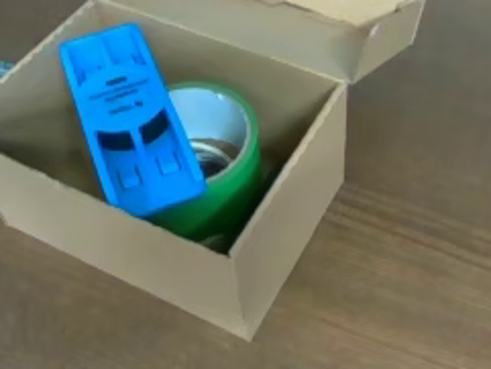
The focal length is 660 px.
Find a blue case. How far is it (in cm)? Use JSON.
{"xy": [147, 168], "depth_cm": 37.2}
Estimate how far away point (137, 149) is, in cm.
37.5
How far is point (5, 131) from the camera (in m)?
0.420
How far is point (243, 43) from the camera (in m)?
0.425
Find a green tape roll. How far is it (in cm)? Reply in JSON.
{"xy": [219, 121], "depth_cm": 43.1}
